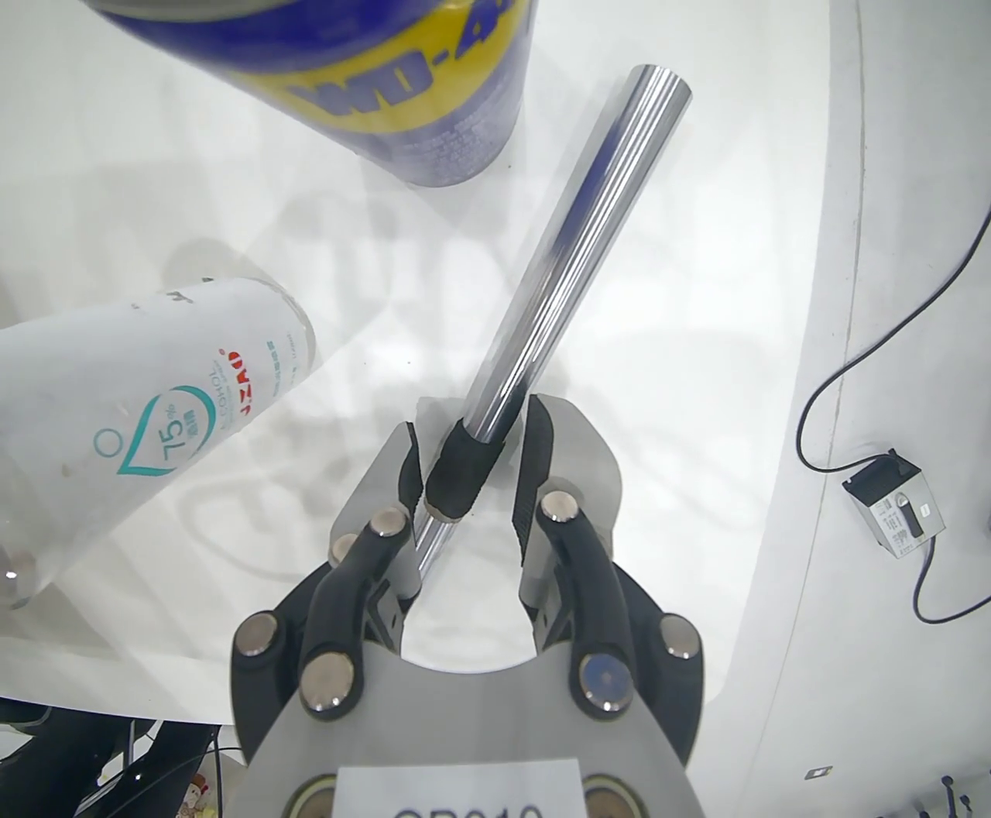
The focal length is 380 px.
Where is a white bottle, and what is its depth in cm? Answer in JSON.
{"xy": [111, 399], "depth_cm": 6.0}
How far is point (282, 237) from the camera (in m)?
0.111
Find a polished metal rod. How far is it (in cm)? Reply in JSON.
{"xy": [610, 174], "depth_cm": 9.1}
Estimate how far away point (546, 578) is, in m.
0.079
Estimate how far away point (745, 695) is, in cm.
116.3
